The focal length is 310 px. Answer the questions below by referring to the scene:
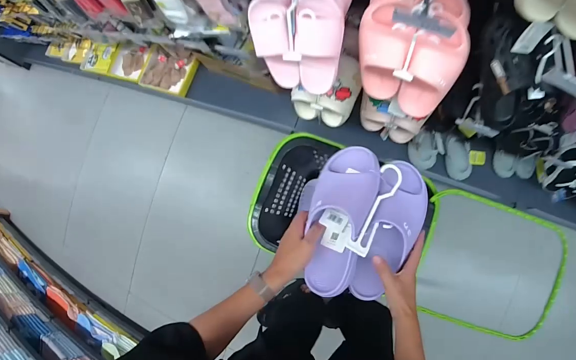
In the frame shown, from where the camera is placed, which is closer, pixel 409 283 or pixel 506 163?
pixel 409 283

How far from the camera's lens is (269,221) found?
1.020 metres

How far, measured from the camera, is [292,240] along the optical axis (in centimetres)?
50.9

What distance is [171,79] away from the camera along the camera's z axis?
1411mm

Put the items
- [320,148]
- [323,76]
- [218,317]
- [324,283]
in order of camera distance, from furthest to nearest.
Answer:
[320,148] → [323,76] → [324,283] → [218,317]

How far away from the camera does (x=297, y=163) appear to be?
110.9cm

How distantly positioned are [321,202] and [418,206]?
6.87 inches

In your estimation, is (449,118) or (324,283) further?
(449,118)

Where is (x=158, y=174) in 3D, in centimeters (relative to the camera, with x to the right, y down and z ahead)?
(-66.6, -2.0, 151.4)

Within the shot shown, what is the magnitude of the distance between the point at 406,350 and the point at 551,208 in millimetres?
1169

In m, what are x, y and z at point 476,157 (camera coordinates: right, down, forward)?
(0.746, -0.079, 1.081)

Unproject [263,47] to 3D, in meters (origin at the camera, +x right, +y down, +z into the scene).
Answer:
(-0.052, -0.271, 0.601)

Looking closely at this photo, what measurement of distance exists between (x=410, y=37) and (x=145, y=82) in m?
1.310

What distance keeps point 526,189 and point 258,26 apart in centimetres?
124.8

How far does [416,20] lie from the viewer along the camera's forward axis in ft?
1.302

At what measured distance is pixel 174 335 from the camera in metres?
0.401

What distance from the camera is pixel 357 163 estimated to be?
52.8 centimetres

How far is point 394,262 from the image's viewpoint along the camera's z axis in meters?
0.505

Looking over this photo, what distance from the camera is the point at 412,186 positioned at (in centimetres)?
51.6

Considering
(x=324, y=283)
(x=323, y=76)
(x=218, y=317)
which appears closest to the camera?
(x=218, y=317)

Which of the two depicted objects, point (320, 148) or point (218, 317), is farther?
point (320, 148)

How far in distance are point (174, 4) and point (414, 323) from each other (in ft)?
2.837

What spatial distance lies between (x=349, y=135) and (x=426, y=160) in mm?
312
